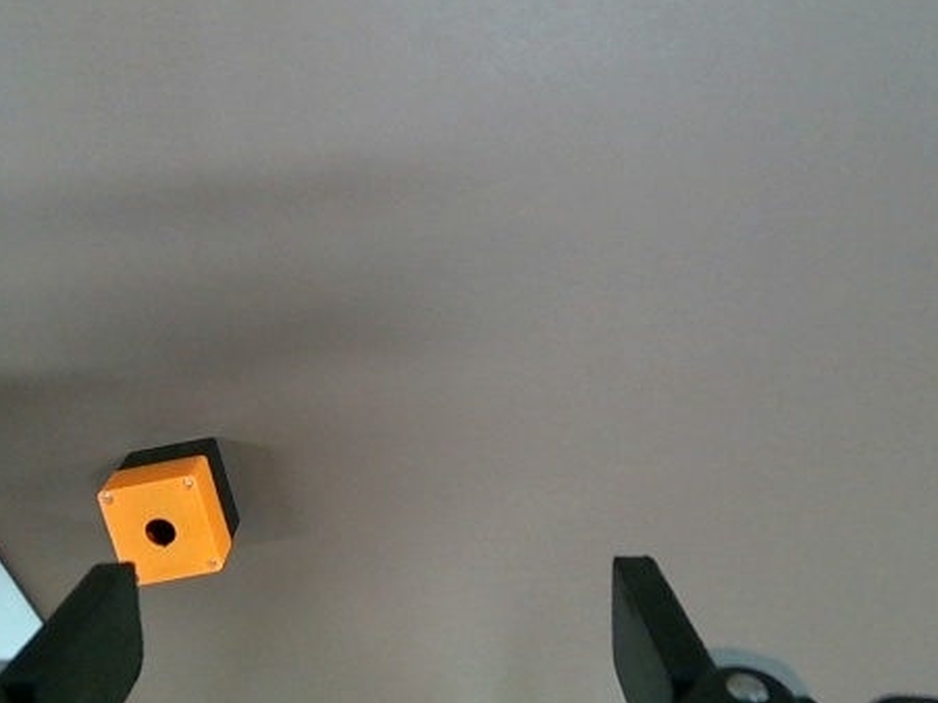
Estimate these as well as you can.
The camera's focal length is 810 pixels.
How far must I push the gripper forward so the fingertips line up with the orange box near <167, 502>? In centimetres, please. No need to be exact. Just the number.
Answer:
39
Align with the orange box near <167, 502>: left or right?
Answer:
left
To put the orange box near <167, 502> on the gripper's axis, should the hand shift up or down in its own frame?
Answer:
down
